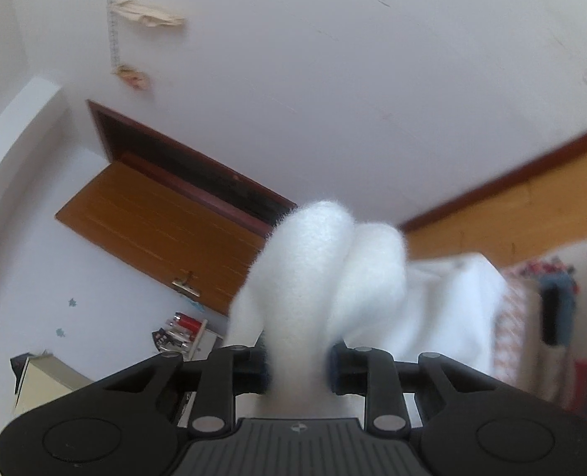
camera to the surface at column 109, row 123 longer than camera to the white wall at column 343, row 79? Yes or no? Yes.
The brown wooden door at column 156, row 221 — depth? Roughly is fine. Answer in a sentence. From where the picture was taken, the brown wooden door at column 156, row 221 is about 213 cm away.
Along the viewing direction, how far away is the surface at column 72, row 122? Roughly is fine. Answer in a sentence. In camera coordinates, the surface at column 72, row 122 has a depth of 180 cm.
